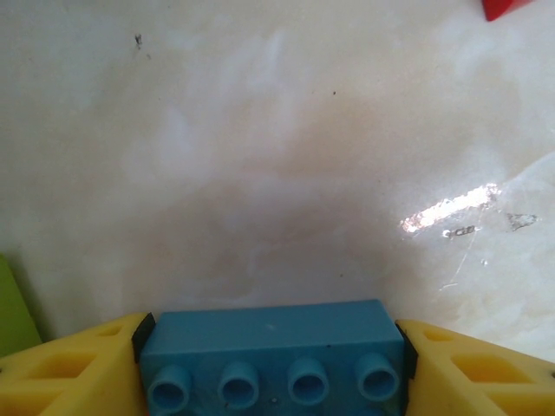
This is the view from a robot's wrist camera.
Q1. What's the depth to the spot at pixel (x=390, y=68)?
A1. 82 millimetres

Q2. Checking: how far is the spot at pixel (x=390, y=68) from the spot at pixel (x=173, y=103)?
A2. 54 millimetres

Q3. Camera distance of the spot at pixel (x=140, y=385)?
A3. 83 millimetres

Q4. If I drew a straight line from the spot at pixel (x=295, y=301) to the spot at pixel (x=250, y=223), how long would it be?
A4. 26 millimetres

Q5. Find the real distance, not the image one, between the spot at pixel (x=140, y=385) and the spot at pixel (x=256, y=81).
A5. 80 millimetres

